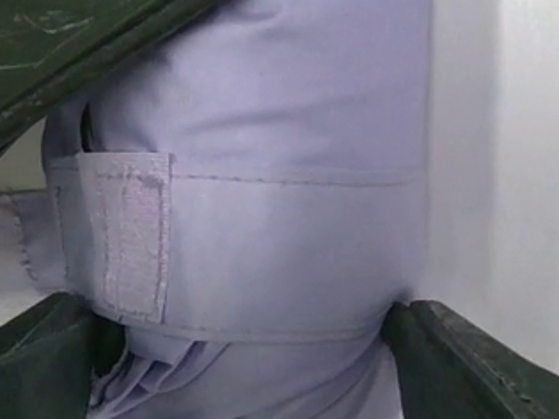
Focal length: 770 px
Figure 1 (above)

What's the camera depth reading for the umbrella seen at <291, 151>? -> 12.8cm.
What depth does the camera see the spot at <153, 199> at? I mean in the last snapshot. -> 12.9cm.
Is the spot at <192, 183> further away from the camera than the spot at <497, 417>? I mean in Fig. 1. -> Yes.
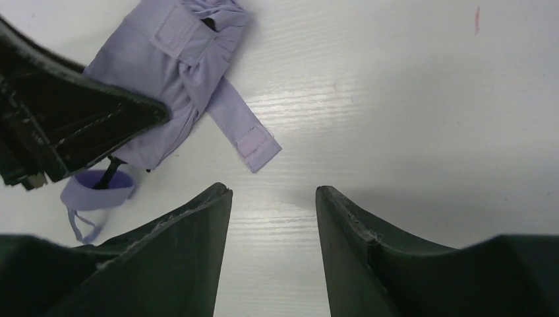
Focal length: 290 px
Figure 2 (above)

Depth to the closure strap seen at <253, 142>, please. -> 22.9cm.
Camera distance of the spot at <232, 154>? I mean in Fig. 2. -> 23.5cm.
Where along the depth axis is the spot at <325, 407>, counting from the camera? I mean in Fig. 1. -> 14.5cm.
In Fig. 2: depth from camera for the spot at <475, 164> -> 18.5cm.
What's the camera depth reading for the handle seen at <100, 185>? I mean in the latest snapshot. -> 23.9cm.
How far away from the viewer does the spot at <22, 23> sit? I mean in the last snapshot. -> 30.0cm.
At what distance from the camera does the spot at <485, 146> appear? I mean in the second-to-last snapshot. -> 17.1cm.
